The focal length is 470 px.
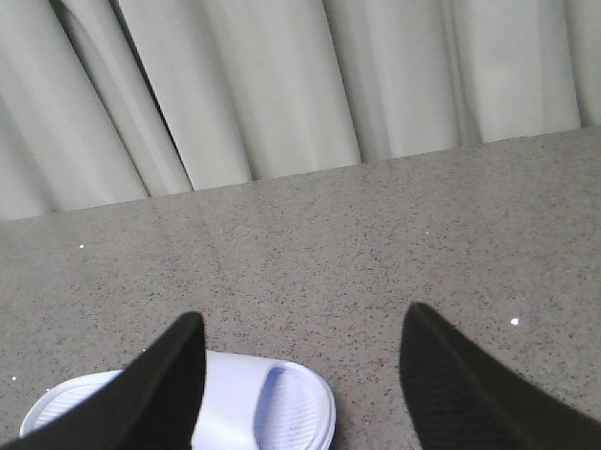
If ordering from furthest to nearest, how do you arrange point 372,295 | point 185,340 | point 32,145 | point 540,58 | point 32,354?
point 32,145, point 540,58, point 32,354, point 372,295, point 185,340

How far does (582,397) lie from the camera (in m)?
0.308

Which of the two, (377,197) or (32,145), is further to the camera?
(32,145)

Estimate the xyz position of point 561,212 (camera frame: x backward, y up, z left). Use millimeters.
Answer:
(-476, 13, -264)

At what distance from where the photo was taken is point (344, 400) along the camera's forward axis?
1.143 ft

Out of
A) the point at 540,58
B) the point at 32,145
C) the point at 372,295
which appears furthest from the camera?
the point at 32,145

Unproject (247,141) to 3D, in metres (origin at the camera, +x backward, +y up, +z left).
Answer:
(-0.702, 0.126, 0.079)

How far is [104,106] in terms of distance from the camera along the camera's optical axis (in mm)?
693

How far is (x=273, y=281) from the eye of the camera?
0.490 metres

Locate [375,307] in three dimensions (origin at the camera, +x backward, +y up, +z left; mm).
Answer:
(-422, -74, -67)

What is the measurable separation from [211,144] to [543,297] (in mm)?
484

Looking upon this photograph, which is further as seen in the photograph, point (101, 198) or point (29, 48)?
point (101, 198)

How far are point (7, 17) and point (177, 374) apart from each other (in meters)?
0.699

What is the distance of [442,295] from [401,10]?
359 millimetres

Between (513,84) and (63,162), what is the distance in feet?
2.173

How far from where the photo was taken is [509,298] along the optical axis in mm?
394

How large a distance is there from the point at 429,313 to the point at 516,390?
3.2 centimetres

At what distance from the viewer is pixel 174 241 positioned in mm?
611

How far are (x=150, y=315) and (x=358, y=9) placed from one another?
0.440 metres

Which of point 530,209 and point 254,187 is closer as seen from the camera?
point 530,209

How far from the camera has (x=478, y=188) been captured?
0.551m

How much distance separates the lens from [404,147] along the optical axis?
0.664m

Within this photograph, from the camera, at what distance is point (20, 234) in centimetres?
74.5
